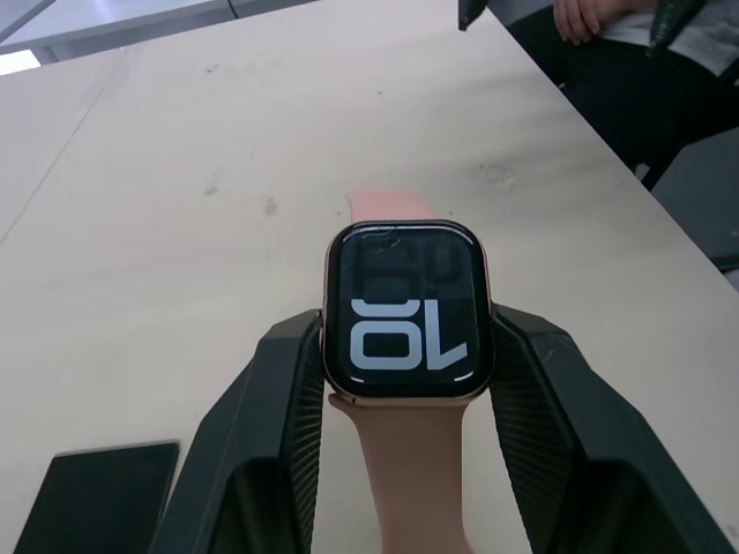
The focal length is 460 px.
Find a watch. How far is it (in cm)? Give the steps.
Location: (407, 335)
Edge pixels: (326, 372), (490, 372)
Apparent size = 490 - 326 = 164 px
True size ~ 3.1 cm
Depth = focal length * true size / apparent size = 460 * 3.1 / 164 = 8.7 cm
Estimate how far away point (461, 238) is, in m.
0.10
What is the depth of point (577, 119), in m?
0.34
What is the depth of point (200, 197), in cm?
33.8
